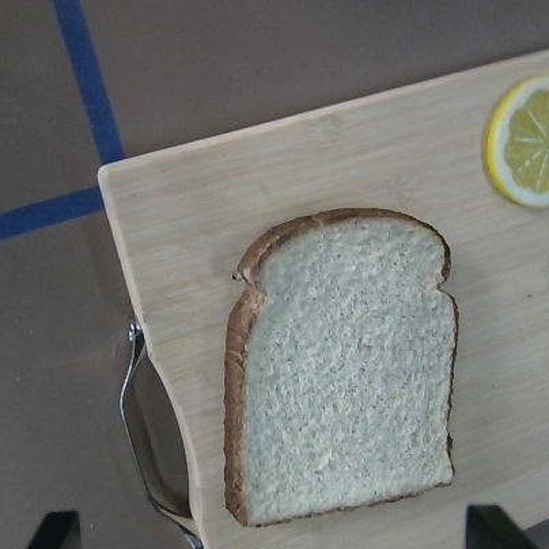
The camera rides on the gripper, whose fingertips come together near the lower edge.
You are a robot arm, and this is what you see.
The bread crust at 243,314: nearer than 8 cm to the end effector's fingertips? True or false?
False.
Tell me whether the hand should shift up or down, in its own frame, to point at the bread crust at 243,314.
It's up.
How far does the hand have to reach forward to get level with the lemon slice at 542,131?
5.4 in or so.
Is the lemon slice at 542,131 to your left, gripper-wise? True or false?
False.
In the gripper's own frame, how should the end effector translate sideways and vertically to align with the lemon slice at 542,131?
You'd move 5.3 in right and 4.7 in up.
